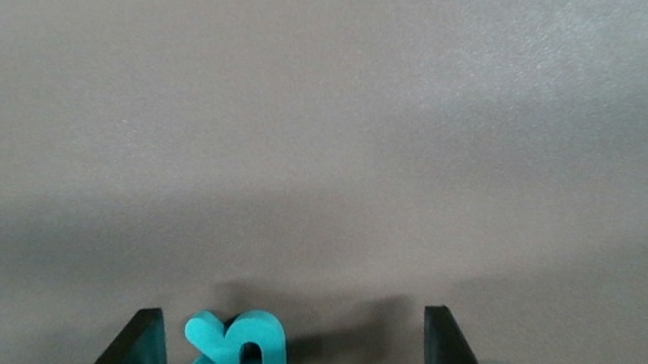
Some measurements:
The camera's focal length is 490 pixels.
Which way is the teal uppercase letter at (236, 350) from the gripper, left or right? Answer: left
